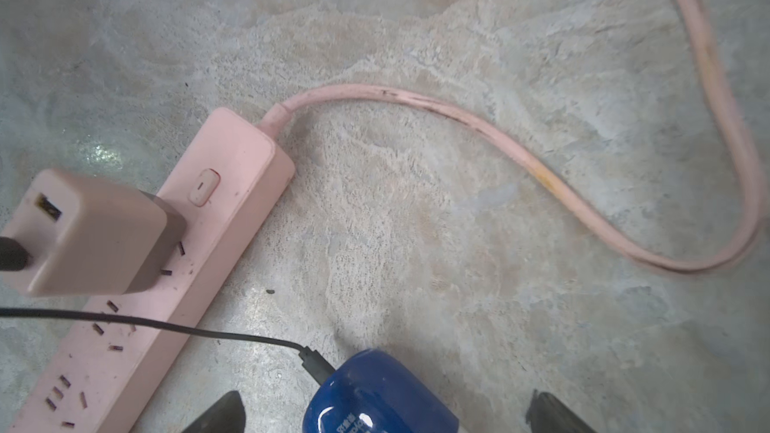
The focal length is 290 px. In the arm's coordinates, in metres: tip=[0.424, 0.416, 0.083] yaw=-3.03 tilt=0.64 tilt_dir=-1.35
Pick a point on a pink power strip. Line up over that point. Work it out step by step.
Pink power strip: pixel (105, 372)
Where the gripper would land: (392, 383)
Offset right in the picture ≈ -0.145 m
Offset up in the picture ≈ -0.003 m
Picture right, in the arm's axes = (cos(yaw), sin(yaw)) = (cos(-3.03), sin(-3.03)) = (-0.994, -0.111)
Picture up, in the arm's axes = (-sin(yaw), cos(yaw)) = (0.111, -0.994)
Move = offset right · picture right + offset up · picture up = -0.145 · (-0.994, -0.111) + (-0.003) · (0.111, -0.994) = (0.144, 0.019) m
Goal = tip + move = (0.424, 0.416) + (0.144, 0.019) = (0.568, 0.435) m
Distance to move = √(0.144² + 0.019²) = 0.145 m
Lined up before moving (within 0.02 m)? 0.145 ≥ 0.02, so no
